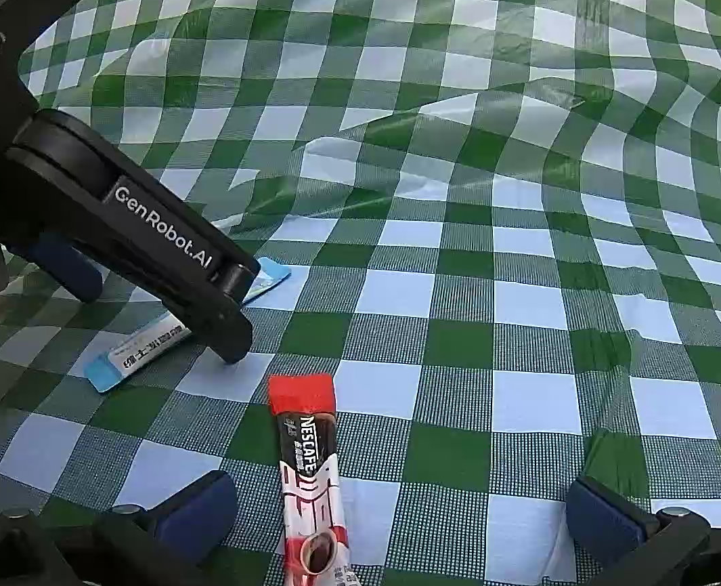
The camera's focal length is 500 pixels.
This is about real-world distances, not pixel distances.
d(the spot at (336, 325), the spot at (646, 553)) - 0.162 m.
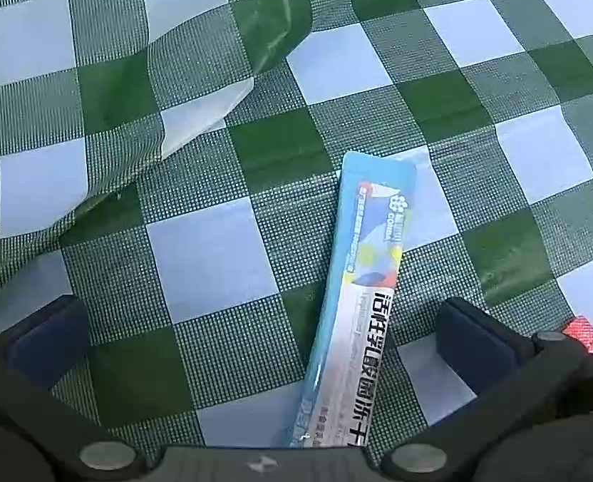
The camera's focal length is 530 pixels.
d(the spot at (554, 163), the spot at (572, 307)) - 0.052 m.
